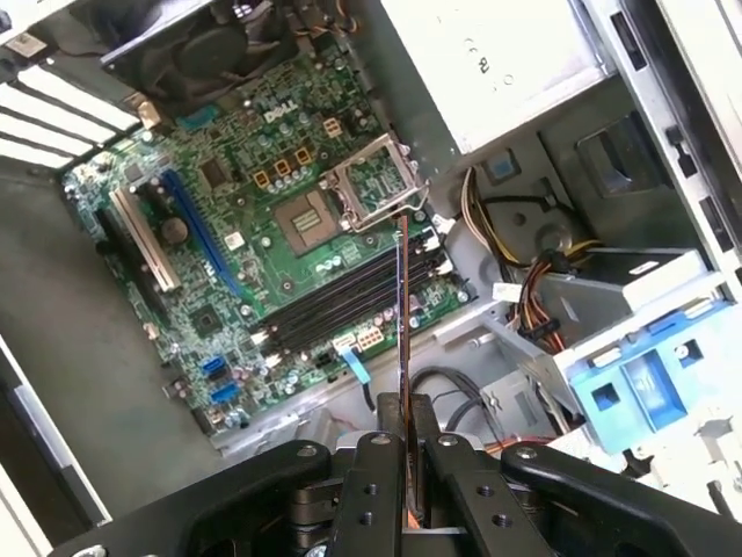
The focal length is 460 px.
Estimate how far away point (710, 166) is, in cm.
20.3
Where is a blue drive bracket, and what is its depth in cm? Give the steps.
Position in the image: (650, 382)
Opposite edges: (641, 331), (686, 415)
Size in pixels = √((686 − 641)² + (415 − 331)²) = 95 px
True size ≈ 4.4 cm
Distance = focal length × true size / size in pixels = 460 × 4.4 / 95 = 21.3 cm
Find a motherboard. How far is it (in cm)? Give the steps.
Position in the image: (240, 225)
Opposite edges: (135, 310), (414, 169)
Size in pixels = √((414 − 135)² + (310 − 169)²) = 313 px
True size ≈ 24.6 cm
Distance = focal length × true size / size in pixels = 460 × 24.6 / 313 = 36.2 cm
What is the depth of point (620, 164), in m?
0.22
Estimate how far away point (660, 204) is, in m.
0.23
